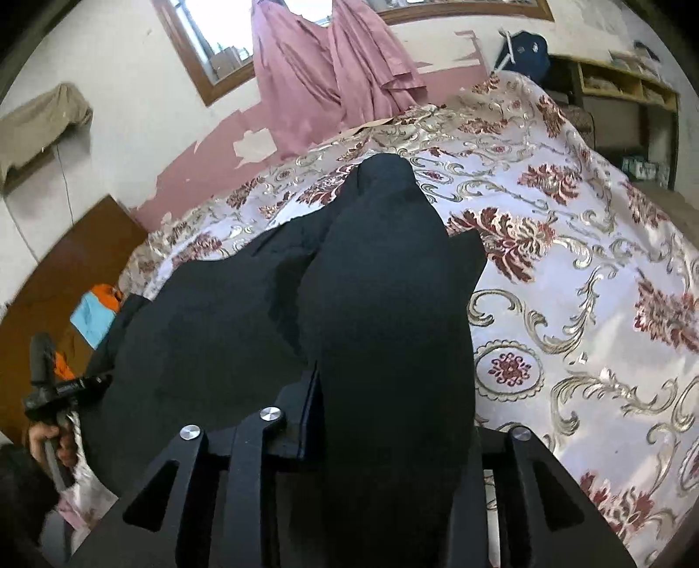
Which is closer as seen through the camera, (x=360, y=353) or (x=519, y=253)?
(x=360, y=353)

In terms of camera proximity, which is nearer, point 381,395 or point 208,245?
point 381,395

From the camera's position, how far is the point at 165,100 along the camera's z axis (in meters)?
0.825

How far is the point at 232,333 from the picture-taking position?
0.524 ft

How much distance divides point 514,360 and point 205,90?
1.464 metres

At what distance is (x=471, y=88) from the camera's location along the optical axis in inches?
28.88

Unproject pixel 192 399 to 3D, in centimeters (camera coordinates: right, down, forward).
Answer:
(-10.1, 6.7, 14.0)

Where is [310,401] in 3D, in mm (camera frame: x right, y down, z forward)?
(-14, 36, 84)

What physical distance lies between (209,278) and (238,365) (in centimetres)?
10.1

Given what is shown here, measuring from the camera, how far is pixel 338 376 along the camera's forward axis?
0.090 meters

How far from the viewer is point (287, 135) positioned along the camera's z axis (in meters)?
1.031

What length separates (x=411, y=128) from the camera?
746 millimetres

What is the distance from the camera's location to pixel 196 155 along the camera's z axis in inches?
42.50

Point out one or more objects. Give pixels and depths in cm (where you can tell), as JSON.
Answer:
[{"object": "wooden headboard", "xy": [66, 279]}, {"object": "bed cover", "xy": [589, 284]}, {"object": "black garment", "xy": [210, 332], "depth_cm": 16.4}]

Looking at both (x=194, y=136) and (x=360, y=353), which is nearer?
(x=360, y=353)

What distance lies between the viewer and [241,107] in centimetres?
93.7

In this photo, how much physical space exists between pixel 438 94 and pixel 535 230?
3.152 ft

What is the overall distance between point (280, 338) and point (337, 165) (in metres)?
0.771
